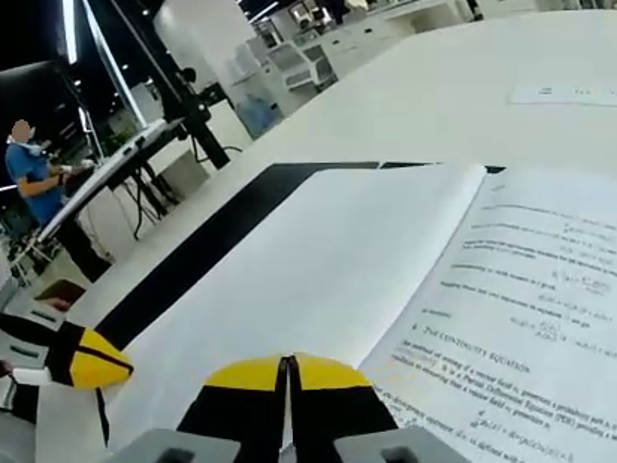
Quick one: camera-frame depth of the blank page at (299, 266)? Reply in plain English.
Close to 0.212 meters.
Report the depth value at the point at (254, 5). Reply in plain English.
4.391 meters, roughly.
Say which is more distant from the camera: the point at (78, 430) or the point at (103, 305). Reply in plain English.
The point at (103, 305), by depth.
